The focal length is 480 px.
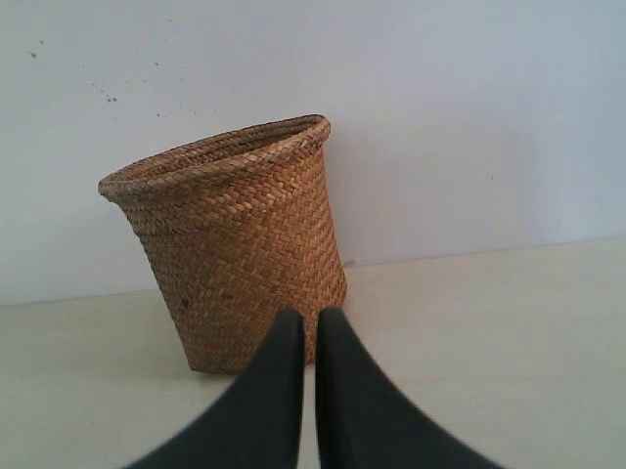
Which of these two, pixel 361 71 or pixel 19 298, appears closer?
pixel 361 71

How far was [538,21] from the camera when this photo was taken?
1.682 feet

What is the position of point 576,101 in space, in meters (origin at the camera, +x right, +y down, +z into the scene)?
(0.291, -0.125, 0.533)

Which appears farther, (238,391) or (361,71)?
(361,71)

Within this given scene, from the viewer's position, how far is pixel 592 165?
0.555 m

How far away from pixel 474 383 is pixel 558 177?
0.926 ft

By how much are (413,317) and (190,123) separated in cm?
40.3

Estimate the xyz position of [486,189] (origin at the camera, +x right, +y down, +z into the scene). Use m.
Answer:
(0.218, -0.032, 0.601)

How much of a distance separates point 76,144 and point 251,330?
1.533ft

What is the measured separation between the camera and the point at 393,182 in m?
0.632

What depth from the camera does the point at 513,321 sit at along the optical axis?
492 millimetres

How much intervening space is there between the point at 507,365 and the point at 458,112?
29.2 cm

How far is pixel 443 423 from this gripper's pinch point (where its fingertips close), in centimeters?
32.6

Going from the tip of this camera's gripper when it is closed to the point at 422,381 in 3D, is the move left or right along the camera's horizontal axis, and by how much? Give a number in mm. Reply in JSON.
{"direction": "right", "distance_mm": 103}

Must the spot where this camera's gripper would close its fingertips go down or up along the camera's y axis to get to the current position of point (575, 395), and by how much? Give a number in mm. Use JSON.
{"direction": "down", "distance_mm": 111}

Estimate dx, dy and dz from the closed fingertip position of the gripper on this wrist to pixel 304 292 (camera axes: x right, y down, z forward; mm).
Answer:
(-6, 48, 372)

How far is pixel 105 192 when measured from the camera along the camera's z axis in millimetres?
473

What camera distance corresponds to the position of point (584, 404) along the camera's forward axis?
14.75 inches

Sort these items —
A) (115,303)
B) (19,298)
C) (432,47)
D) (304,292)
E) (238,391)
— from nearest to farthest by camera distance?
(238,391), (304,292), (432,47), (115,303), (19,298)

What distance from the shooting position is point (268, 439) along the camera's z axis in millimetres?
65

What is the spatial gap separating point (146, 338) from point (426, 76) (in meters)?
0.513

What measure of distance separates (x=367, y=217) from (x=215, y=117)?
0.827 feet

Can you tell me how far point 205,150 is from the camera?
2.139ft

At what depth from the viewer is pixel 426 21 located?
1.782 feet

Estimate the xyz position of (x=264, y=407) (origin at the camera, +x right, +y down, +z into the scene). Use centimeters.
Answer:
(-0.7, 2.9, 7.4)

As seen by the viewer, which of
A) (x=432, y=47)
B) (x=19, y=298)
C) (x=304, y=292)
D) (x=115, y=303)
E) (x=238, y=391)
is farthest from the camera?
(x=19, y=298)

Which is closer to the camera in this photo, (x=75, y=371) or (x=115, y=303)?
(x=75, y=371)
